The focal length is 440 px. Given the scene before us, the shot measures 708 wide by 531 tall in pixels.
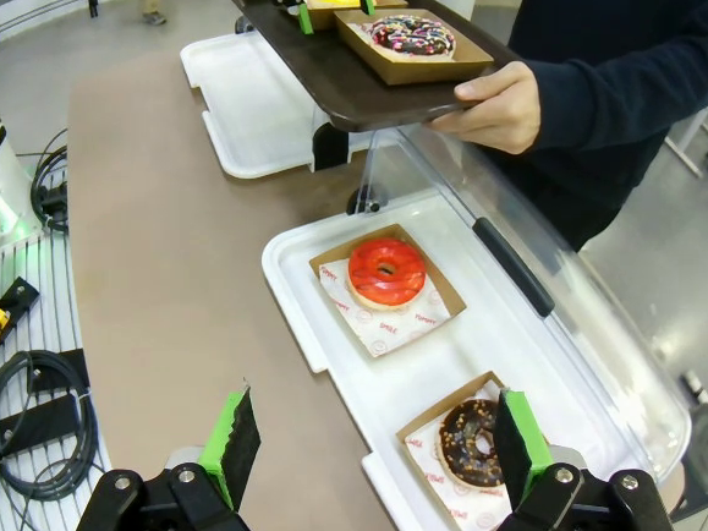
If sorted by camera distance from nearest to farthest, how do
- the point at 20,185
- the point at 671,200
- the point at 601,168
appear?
the point at 601,168
the point at 20,185
the point at 671,200

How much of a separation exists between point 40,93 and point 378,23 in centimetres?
271.1

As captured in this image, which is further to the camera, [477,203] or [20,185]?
[20,185]

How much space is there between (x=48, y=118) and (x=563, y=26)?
98.96 inches

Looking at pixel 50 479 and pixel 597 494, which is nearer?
pixel 597 494

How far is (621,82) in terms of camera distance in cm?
36.3

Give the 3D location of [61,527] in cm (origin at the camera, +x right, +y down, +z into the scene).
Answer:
(-40.4, 35.3, 43.2)

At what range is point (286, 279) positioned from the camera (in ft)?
1.69

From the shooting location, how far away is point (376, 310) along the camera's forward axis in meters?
0.50

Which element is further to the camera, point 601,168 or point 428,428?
point 601,168

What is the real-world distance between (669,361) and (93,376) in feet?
6.67

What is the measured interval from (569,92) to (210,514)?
16.59 inches

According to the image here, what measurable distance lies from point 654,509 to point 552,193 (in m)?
0.67

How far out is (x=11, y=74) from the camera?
2.27 m

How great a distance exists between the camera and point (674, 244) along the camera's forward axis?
1.97 metres

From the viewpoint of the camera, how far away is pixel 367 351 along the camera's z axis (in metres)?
0.48

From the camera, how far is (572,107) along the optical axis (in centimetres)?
36.3

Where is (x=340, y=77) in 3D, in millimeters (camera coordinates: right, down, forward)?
(-14, -182, 404)

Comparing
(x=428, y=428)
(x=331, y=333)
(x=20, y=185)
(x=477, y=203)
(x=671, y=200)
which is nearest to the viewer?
(x=428, y=428)

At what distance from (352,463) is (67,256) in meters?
0.62

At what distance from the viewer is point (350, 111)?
363mm

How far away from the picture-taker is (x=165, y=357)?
456mm

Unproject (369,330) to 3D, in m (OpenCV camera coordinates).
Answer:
(0.017, 0.072, 0.486)
